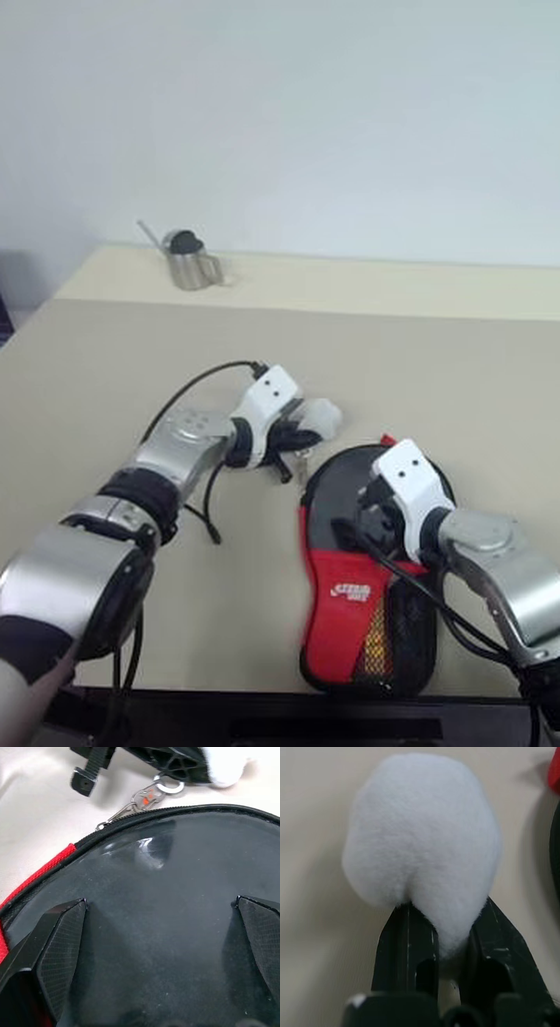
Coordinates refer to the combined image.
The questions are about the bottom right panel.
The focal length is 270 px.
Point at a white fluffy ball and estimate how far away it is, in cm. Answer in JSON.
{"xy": [421, 835], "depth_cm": 6.6}
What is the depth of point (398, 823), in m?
0.067
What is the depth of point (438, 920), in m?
0.065
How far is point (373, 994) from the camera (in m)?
0.051
